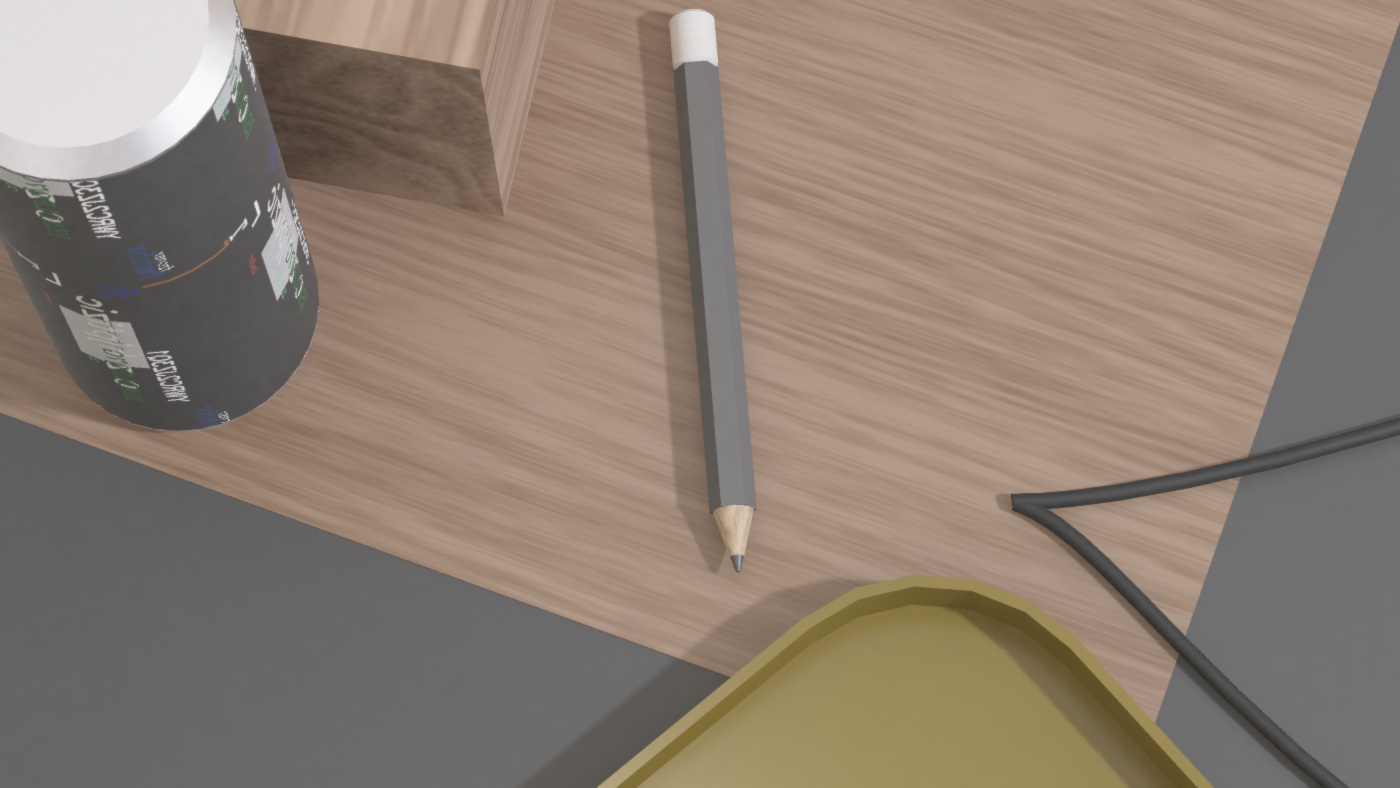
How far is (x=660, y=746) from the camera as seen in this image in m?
0.705

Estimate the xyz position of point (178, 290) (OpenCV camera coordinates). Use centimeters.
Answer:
(-9.3, -1.8, 67.3)

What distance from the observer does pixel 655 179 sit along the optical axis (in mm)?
760

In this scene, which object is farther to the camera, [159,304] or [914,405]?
[914,405]

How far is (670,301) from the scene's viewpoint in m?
0.751

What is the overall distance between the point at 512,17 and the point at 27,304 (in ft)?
0.383

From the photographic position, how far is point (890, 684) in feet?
2.365

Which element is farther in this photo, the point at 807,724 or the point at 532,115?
the point at 532,115

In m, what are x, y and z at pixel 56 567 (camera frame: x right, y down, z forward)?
(-0.125, 0.034, 0.735)

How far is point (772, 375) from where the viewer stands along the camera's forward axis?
74.6cm

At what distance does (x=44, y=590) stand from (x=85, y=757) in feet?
0.114

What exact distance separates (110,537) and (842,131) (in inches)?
6.57

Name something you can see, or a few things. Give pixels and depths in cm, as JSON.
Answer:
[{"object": "pencil", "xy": [713, 279], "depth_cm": 74.3}]

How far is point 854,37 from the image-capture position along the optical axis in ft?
2.527

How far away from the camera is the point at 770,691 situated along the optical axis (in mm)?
721

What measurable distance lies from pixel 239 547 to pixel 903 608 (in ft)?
0.425

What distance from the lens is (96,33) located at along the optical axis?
0.625 metres

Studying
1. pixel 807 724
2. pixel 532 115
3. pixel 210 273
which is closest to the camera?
pixel 210 273
